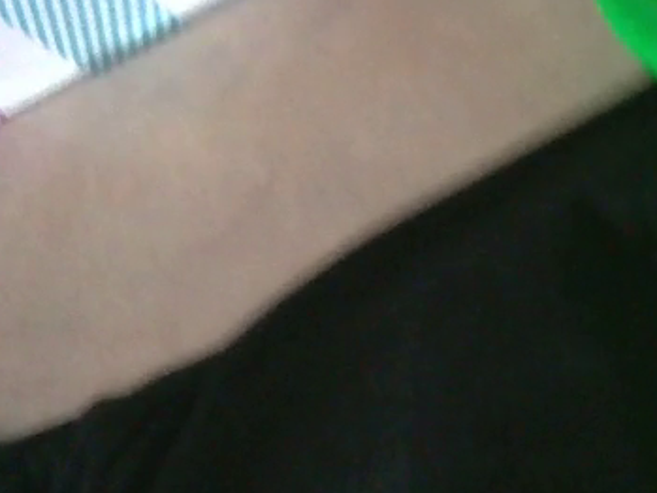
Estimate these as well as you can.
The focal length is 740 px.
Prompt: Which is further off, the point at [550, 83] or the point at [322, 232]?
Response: point at [322, 232]

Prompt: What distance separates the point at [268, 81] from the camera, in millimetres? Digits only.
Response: 417

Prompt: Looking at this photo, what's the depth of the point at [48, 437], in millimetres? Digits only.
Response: 430

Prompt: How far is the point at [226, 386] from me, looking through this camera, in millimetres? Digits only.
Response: 348

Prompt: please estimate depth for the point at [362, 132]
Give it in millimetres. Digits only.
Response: 366

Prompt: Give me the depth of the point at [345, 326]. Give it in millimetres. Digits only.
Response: 325

